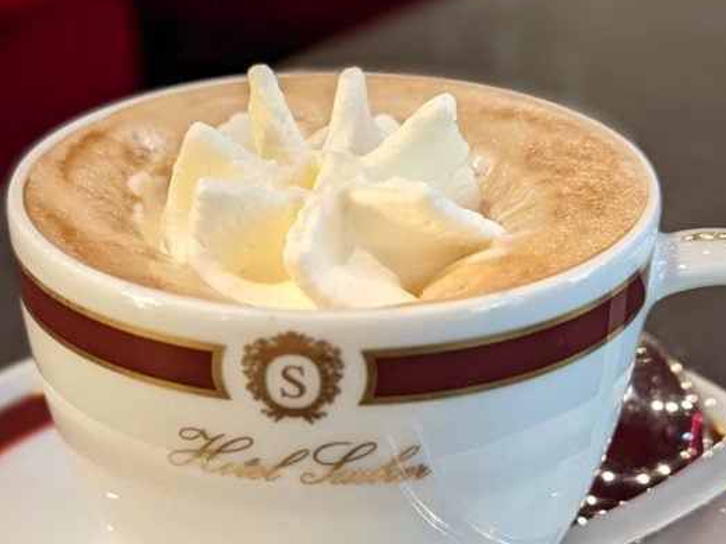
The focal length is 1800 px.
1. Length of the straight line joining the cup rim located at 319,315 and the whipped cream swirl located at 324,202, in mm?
33 millimetres
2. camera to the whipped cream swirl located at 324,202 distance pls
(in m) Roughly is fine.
0.25 metres
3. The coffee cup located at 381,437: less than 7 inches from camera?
no
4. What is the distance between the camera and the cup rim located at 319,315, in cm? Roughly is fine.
22 centimetres
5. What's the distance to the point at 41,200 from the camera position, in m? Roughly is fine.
0.26 metres
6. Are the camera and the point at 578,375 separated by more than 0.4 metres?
no
